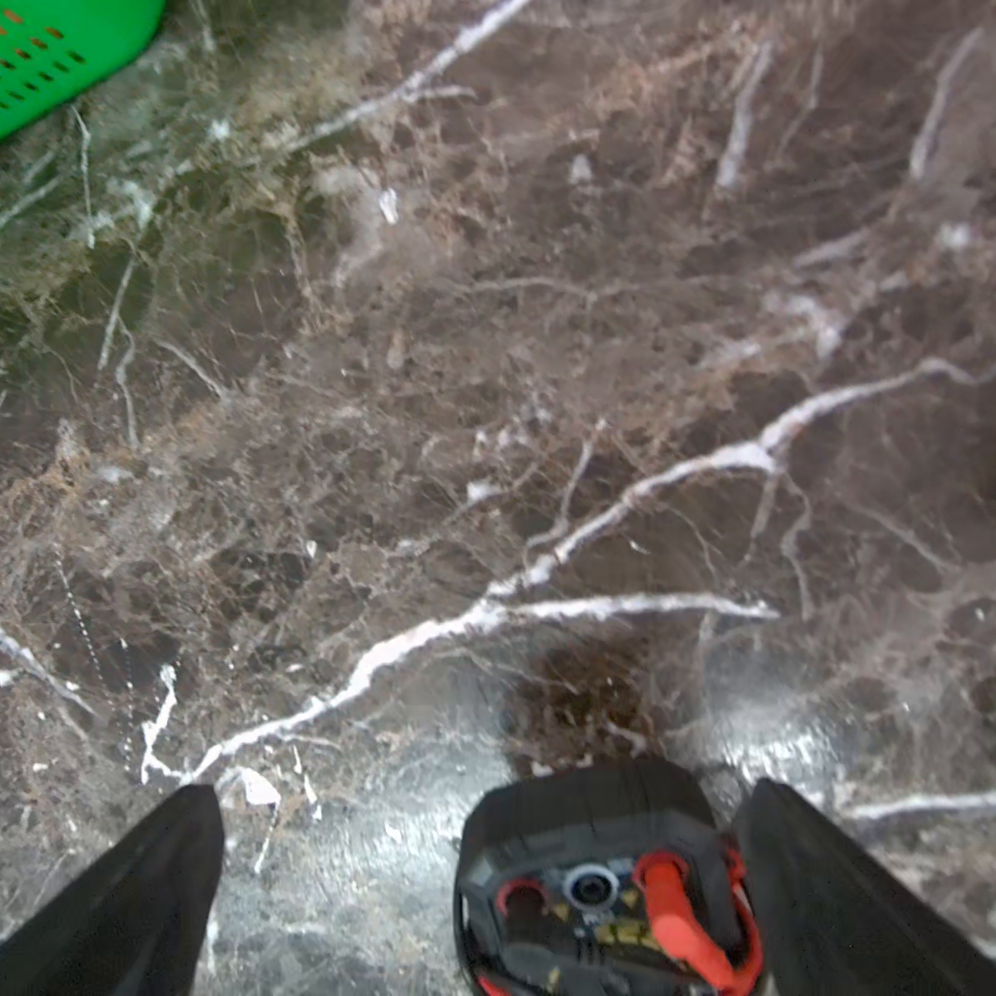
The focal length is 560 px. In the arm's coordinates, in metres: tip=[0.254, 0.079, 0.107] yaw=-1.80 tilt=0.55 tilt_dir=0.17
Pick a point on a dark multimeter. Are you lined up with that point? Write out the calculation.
Dark multimeter: at (598, 894)
Where the gripper would land: (548, 673)
Gap right in the picture ~ 0.019 m
Gap up in the picture ~ -0.037 m
Picture right, in the arm's axes = (cos(yaw), sin(yaw)) = (cos(-1.80), sin(-1.80)) = (-0.227, -0.974)
Picture up, in the arm's axes = (-sin(yaw), cos(yaw)) = (0.974, -0.227)
Move = gap right * picture right + gap up * picture up = 0.019 * (-0.227, -0.974) + (-0.037) * (0.974, -0.227) = (-0.040, -0.010) m
Target = tip + move = (0.254, 0.079) + (-0.040, -0.010) = (0.214, 0.069) m
Length of the move = sqrt((-0.040)**2 + (-0.010)**2) = 0.041 m
Lined up (within 0.02 m)? 0.041 >= 0.02, so no
